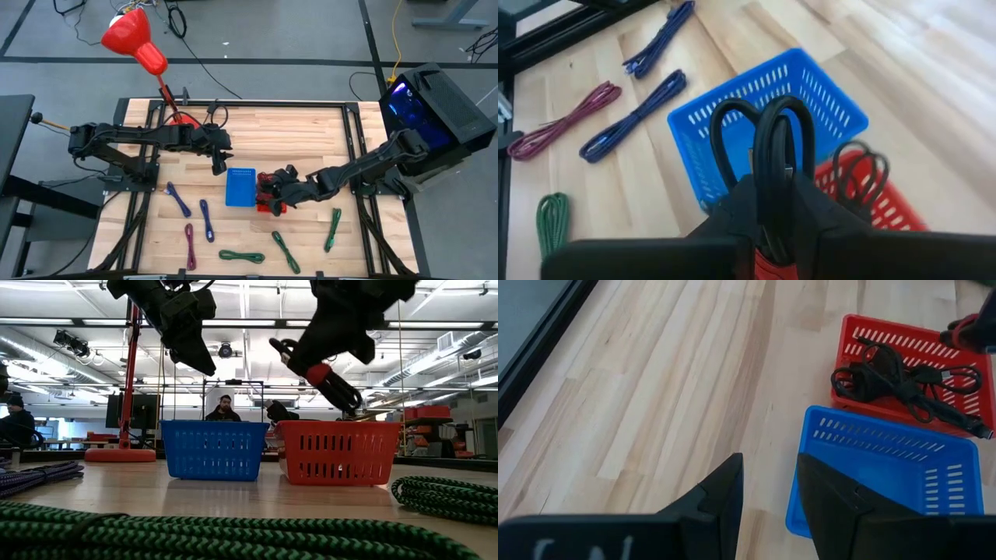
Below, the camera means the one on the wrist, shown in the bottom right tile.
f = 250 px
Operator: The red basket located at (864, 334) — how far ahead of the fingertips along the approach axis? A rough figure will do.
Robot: ~209 millimeters
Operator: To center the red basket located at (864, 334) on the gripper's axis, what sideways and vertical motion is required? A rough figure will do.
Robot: right 121 millimeters; up 53 millimeters
